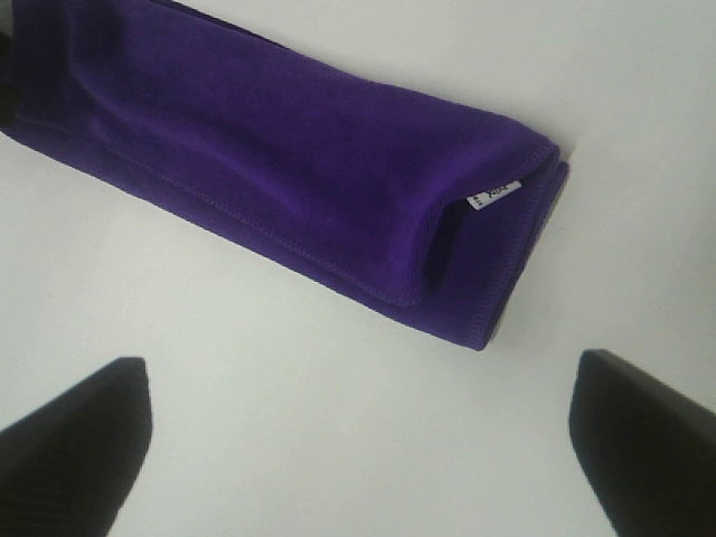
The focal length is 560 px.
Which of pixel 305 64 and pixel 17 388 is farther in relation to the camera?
pixel 17 388

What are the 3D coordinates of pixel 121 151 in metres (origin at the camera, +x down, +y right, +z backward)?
(-0.055, -0.134, -0.318)

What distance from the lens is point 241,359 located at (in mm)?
319

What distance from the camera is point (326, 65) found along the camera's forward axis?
11.70 inches

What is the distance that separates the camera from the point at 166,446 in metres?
0.334

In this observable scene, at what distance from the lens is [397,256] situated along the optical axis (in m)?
0.287

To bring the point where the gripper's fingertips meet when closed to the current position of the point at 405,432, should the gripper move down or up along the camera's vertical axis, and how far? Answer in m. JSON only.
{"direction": "down", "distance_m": 0.065}

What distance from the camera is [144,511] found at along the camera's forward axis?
0.339m

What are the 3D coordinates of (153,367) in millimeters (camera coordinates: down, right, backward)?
(70, -122, -335)

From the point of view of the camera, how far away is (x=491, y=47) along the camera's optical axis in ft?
0.910

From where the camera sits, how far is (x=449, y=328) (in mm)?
283

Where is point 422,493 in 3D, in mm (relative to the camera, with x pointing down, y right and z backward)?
(127, 33, -293)

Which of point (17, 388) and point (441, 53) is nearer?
point (441, 53)

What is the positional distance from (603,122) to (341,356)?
6.89 inches

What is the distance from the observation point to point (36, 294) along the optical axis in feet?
1.184

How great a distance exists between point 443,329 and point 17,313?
0.278 meters

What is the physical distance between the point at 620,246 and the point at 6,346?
37.6cm

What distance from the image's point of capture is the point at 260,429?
1.040 feet

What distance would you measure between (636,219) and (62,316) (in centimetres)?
33.3

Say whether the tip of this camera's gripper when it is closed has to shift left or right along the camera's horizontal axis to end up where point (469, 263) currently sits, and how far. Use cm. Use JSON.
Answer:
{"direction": "right", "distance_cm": 5.5}

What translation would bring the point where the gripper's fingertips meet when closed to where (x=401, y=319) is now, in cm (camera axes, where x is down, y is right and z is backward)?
(0.5, 2.2, -16.9)

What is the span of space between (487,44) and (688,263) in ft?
0.458

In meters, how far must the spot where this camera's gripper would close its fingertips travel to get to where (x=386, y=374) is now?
0.180

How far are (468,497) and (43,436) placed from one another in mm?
247
